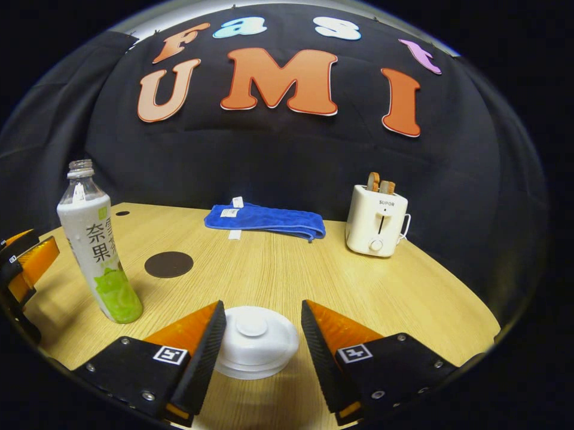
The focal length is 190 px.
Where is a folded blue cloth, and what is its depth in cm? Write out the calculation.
Position in the image: (268, 219)
Edges: (209, 212), (324, 228)
Size in the image = √((324 − 209)² + (228 − 212)²) = 116 px
Real size ≈ 38.4 cm
Depth = focal length × real size ÷ size in the image = 190 × 38.4 ÷ 116 = 62.9 cm
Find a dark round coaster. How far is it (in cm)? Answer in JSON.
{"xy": [168, 264], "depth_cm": 33.5}
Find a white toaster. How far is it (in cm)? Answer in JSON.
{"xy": [375, 222], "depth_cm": 38.2}
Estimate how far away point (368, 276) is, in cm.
32.6
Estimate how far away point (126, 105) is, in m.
0.538
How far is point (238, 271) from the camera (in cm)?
34.0
